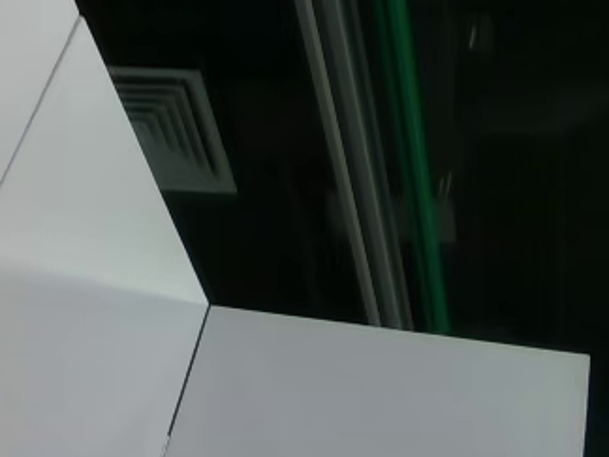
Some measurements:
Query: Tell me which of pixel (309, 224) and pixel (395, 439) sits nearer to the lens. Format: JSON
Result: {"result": "pixel (395, 439)"}
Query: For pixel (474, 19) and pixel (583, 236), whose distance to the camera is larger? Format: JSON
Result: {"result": "pixel (583, 236)"}
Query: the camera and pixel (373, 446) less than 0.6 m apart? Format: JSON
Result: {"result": false}
